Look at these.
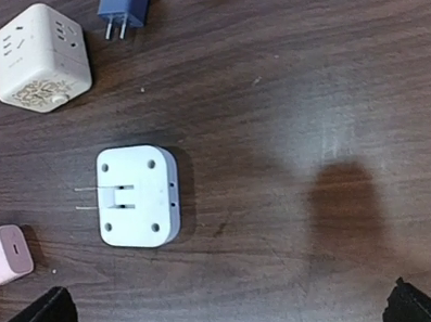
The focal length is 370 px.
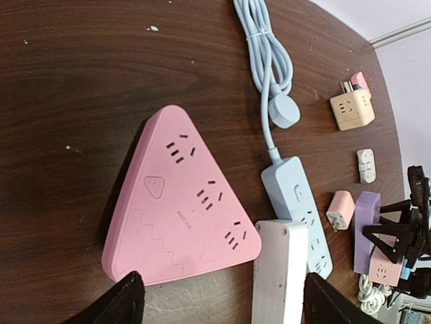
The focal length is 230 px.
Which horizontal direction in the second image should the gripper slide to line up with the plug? right
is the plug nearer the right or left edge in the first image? left
